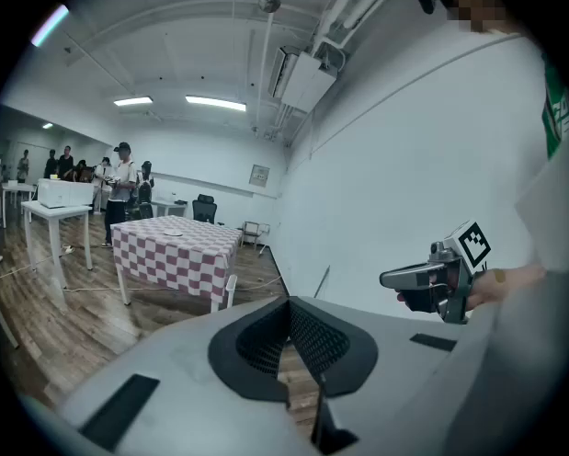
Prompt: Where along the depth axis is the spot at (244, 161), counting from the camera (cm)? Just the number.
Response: 346

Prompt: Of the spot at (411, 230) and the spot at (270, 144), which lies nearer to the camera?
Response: spot at (411, 230)

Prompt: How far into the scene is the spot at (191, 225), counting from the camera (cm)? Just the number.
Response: 135

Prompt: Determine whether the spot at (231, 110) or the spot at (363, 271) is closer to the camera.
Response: spot at (363, 271)

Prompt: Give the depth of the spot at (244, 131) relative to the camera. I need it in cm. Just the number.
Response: 327

